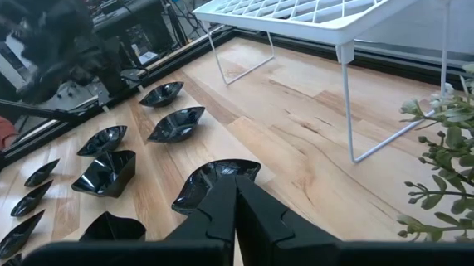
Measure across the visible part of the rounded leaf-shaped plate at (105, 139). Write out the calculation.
Real size ≈ 10.0 cm
Edge pixels: (79, 150), (124, 134)
Apparent size = √((124 - 79)² + (150 - 134)²) = 48 px
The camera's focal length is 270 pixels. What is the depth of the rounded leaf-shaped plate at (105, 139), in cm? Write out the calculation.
Depth = focal length × real size / apparent size = 270 × 10.0 / 48 = 56.2 cm
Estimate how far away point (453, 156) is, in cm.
12.8
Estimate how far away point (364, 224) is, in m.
0.238
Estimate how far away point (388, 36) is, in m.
0.477
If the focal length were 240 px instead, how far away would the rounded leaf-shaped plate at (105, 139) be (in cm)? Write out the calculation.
Depth = focal length × real size / apparent size = 240 × 10.0 / 48 = 50.0 cm
